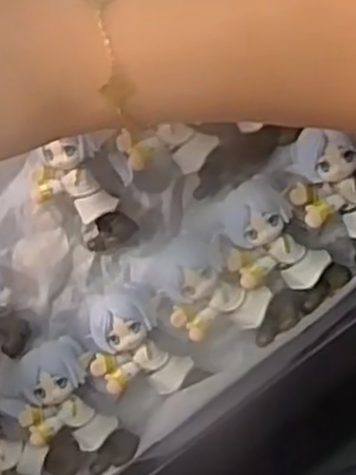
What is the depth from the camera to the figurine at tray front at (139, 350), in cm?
33.9
